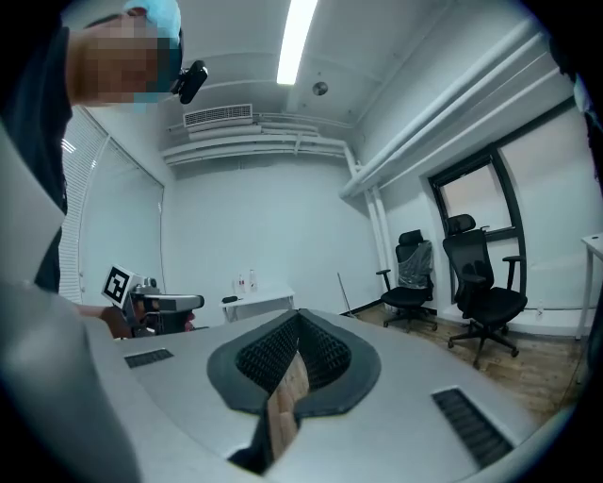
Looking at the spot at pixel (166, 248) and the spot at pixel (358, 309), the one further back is the spot at pixel (358, 309).
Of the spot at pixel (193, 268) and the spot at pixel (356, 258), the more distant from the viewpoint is the spot at pixel (356, 258).
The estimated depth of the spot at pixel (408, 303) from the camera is 1.22 meters.
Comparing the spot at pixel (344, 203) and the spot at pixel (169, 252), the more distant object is the spot at pixel (344, 203).
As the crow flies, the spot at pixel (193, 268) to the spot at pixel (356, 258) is 2.60 meters.
